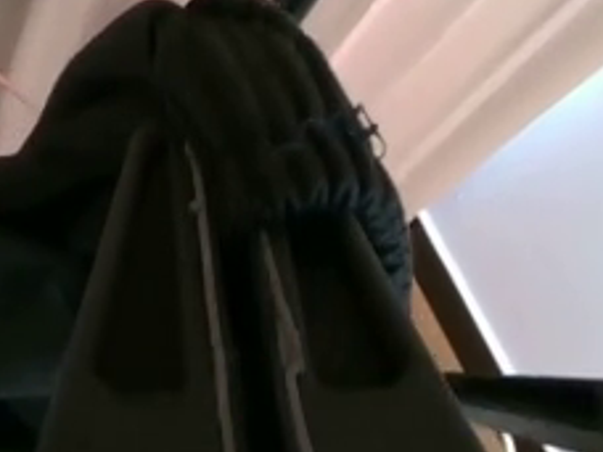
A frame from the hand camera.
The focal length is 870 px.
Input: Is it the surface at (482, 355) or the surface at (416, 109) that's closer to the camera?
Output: The surface at (416, 109).
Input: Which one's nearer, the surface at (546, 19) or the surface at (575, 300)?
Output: The surface at (546, 19).
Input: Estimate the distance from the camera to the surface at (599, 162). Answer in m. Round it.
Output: 1.4 meters.
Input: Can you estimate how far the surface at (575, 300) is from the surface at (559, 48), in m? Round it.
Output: 0.5 meters.
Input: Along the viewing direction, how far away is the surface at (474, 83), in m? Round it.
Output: 1.3 meters.
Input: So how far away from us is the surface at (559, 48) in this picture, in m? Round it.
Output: 1.3 meters.
